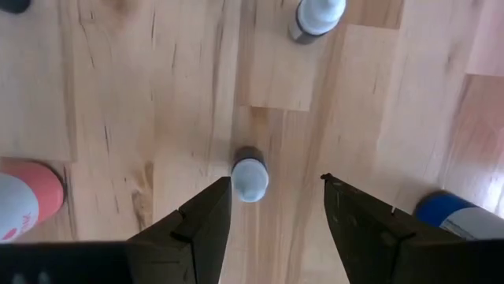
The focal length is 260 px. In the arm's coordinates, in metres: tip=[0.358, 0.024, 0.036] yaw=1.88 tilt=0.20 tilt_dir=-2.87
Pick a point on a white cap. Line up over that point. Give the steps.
White cap: at (250, 177)
Where the gripper would land: (273, 162)
Offset right in the image ≈ -0.013 m
Offset up in the image ≈ 0.001 m
Image right, in the arm's axes = (cos(yaw), sin(yaw)) = (cos(1.88), sin(1.88)) = (-0.304, 0.953)
Image up, in the arm's axes = (-sin(yaw), cos(yaw)) = (-0.953, -0.304)
Move = offset right · image right + offset up · image up = -0.013 · (-0.304, 0.953) + 0.001 · (-0.953, -0.304) = (0.003, -0.013) m
Target = tip + move = (0.358, 0.024) + (0.003, -0.013) = (0.361, 0.011) m
Length of the move = √(0.003² + (-0.013)²) = 0.013 m
Lined up before moving (within 0.02 m)? 0.013 < 0.02, so yes
